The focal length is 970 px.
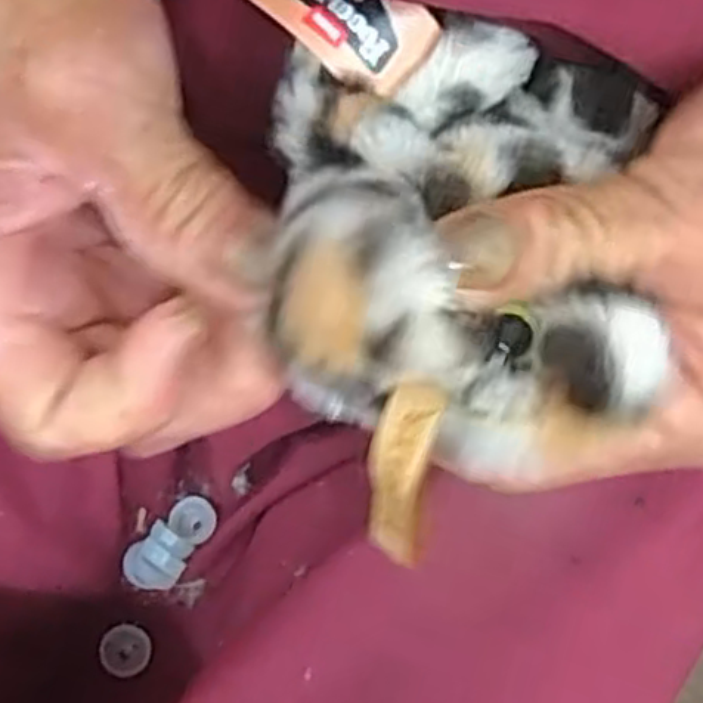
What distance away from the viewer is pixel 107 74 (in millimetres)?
181

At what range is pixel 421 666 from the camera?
24.4cm

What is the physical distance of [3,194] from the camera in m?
0.187

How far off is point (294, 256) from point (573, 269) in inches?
2.04

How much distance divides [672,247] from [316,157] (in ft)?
0.242

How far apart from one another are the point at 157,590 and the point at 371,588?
105 millimetres

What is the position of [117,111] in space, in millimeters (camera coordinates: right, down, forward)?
(-43, -43, 184)

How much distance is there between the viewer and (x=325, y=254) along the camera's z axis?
17.2cm

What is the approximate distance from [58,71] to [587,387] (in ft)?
0.358

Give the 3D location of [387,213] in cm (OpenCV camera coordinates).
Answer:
(0.6, -2.2, 17.0)

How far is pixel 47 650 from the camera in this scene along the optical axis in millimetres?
297

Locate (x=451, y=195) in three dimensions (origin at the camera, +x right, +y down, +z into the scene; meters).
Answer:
(0.018, -0.029, 0.195)

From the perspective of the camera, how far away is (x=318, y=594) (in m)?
0.247

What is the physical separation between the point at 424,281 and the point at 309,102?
61 mm

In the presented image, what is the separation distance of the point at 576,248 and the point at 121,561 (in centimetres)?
19.9

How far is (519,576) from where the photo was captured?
256 millimetres

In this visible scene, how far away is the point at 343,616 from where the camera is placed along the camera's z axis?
244mm

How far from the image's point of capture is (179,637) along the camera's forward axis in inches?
12.26
